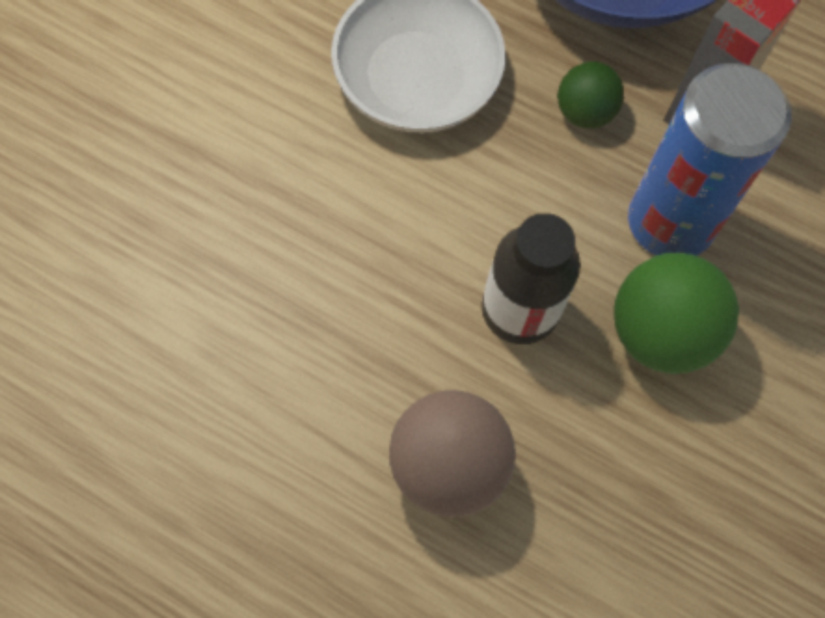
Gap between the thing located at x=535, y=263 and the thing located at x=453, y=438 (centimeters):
5.0
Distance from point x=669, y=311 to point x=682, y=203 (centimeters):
6.0
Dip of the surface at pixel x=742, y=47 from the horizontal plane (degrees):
89
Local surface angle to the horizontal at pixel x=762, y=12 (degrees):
0
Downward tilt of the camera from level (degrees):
69
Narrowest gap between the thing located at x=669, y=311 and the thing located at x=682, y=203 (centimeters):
1.2
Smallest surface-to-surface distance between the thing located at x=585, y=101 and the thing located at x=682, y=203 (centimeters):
4.2
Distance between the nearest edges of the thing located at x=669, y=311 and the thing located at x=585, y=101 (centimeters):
9.7
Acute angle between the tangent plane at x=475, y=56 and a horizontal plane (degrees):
35
